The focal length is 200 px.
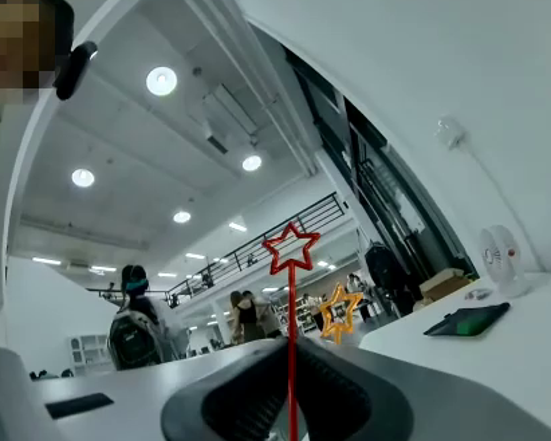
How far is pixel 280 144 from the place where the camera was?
5.262 metres

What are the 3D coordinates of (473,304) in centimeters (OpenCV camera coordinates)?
(56.7, 23.1, 39.2)

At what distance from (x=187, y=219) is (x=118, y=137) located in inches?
118.85

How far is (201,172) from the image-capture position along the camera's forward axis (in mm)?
5260

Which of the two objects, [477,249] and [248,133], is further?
[248,133]

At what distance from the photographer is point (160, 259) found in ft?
20.607

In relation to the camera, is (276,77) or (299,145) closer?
(276,77)

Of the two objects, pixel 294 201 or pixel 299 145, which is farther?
pixel 294 201

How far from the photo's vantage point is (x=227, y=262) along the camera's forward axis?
20.474 ft

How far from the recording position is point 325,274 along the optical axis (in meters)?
5.215

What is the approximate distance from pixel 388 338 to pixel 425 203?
152.6 centimetres

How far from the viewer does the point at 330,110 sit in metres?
3.156

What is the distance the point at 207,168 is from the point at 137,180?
1.832 metres

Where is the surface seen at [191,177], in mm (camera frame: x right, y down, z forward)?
(-2279, -1175, 5269)

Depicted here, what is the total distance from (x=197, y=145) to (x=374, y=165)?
12.913ft

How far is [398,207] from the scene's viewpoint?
229.8cm

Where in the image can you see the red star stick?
(292,247)

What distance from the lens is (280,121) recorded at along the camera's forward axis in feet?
13.796
